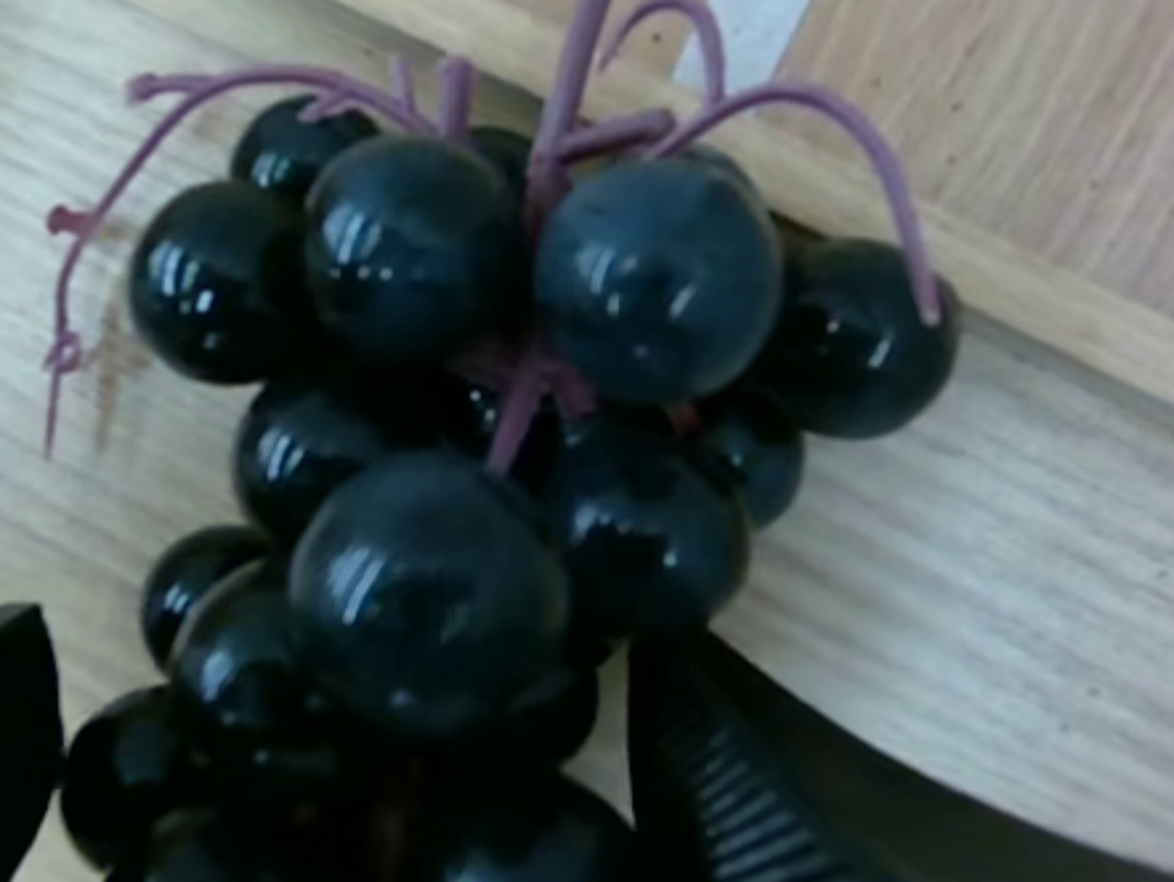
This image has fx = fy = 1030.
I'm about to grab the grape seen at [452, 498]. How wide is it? 2.1 centimeters
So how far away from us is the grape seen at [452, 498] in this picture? 7.7 centimeters
